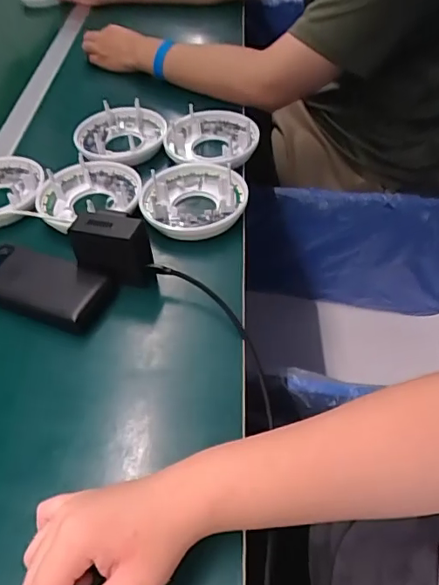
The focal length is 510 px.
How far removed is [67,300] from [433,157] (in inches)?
28.99

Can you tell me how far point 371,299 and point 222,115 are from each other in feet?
1.59

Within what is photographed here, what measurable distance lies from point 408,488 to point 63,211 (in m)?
0.49

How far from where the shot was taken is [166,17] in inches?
43.67

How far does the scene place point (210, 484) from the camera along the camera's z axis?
35.2cm

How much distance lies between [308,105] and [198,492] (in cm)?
74.0

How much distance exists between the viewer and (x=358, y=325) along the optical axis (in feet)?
3.42

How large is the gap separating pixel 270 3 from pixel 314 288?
814 mm

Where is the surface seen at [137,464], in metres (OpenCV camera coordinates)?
(-0.069, 0.144, 0.427)

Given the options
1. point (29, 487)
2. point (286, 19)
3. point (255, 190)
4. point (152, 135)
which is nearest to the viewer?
point (29, 487)

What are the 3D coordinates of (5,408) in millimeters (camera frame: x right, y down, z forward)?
(-198, 108, 473)

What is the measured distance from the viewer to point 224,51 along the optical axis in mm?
787

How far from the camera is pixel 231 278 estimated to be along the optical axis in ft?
1.99

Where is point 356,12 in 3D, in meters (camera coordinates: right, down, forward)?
(0.182, -0.371, 0.685)

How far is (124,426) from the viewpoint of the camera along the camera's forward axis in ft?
1.48

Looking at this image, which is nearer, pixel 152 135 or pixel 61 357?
pixel 61 357

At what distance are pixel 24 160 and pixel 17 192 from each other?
48 millimetres

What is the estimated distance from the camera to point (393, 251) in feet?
3.01

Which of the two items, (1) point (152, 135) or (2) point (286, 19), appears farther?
(2) point (286, 19)

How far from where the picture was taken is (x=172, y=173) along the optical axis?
0.66 meters

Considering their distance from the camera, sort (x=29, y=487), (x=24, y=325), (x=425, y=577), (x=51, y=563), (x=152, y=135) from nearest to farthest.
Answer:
(x=51, y=563) < (x=29, y=487) < (x=425, y=577) < (x=24, y=325) < (x=152, y=135)

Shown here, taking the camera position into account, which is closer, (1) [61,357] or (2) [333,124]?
(1) [61,357]

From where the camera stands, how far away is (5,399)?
1.568ft
